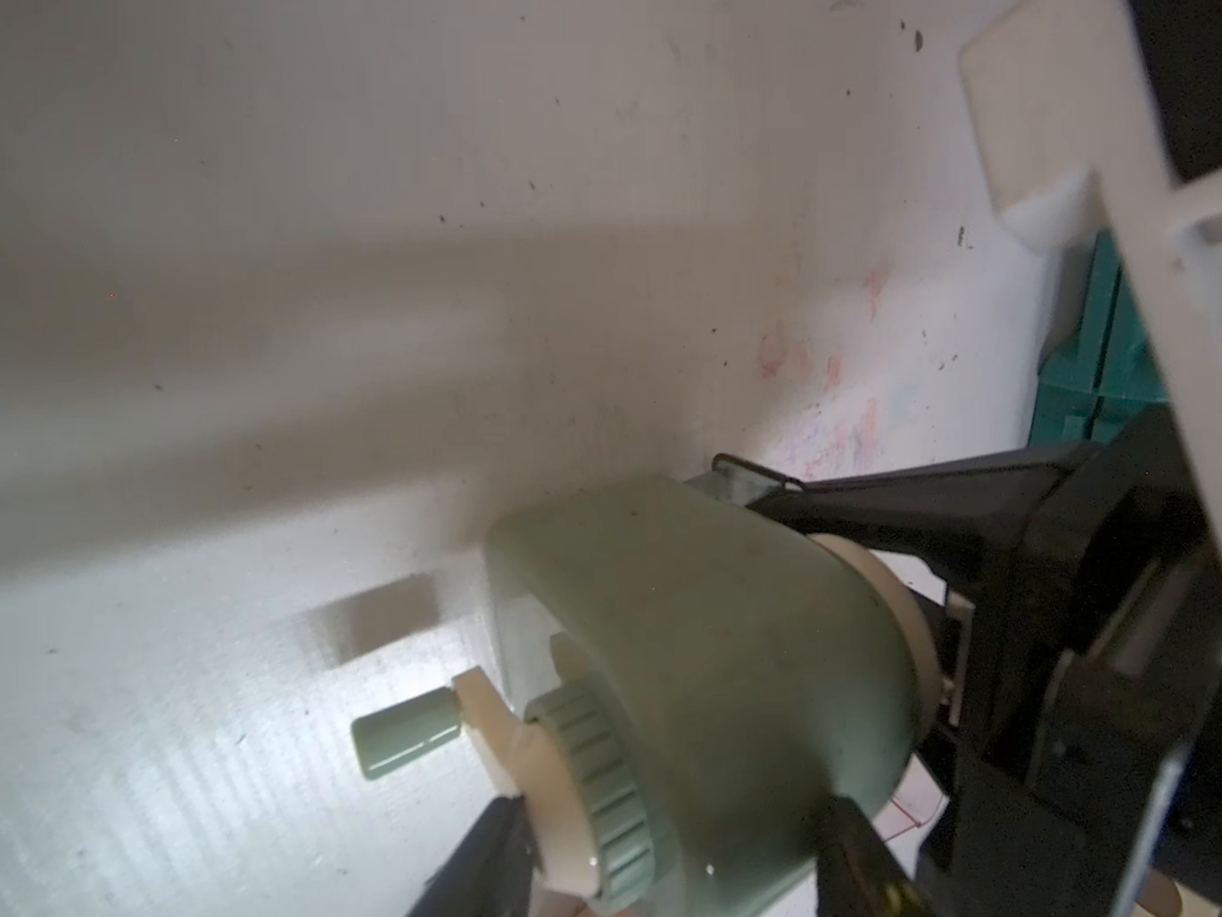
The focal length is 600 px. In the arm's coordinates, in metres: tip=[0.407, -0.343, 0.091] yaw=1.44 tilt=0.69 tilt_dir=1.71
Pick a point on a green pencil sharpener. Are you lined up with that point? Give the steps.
Green pencil sharpener: pixel (698, 701)
Where the gripper would land if it went straight down: (673, 829)
Error right in the picture ≈ 0.004 m
Error up in the picture ≈ 0.021 m
Picture right, in the arm's axes = (cos(yaw), sin(yaw)) = (cos(1.44), sin(1.44)) = (0.130, 0.991)
Picture up, in the arm's axes = (-sin(yaw), cos(yaw)) = (-0.991, 0.130)
Move = error right × picture right + error up × picture up = 0.004 × (0.130, 0.991) + 0.021 × (-0.991, 0.130) = (-0.020, 0.007) m
Target = tip + move = (0.407, -0.343) + (-0.020, 0.007) = (0.387, -0.336) m
Distance to move = √((-0.020)² + 0.007²) = 0.021 m
Lined up (within 0.02 m)? 0.021 ≥ 0.02, so no
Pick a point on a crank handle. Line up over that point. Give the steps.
Crank handle: pixel (402, 729)
Where the gripper would land if it went straight down: (673, 829)
Error right in the picture ≈ -0.027 m
Error up in the picture ≈ 0.000 m
Picture right, in the arm's axes = (cos(yaw), sin(yaw)) = (cos(1.44), sin(1.44)) = (0.130, 0.991)
Picture up, in the arm's axes = (-sin(yaw), cos(yaw)) = (-0.991, 0.130)
Move = error right × picture right + error up × picture up = -0.027 × (0.130, 0.991) + 0.000 × (-0.991, 0.130) = (-0.004, -0.027) m
Target = tip + move = (0.407, -0.343) + (-0.004, -0.027) = (0.403, -0.370) m
Distance to move = √((-0.004)² + (-0.027)²) = 0.027 m
Lined up before the move (within 0.02 m)? 0.027 ≥ 0.02, so no
